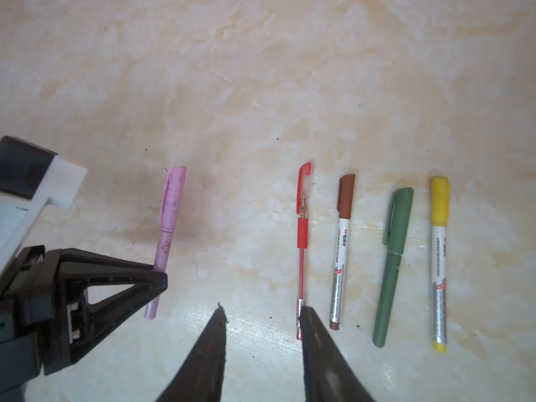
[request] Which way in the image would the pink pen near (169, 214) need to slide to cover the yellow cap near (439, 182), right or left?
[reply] Right
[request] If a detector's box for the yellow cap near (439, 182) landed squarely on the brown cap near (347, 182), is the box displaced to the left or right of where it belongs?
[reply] Left
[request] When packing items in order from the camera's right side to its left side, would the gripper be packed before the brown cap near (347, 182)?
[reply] No
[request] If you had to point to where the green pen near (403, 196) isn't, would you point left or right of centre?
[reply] Left
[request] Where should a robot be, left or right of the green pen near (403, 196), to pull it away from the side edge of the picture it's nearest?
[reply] Left
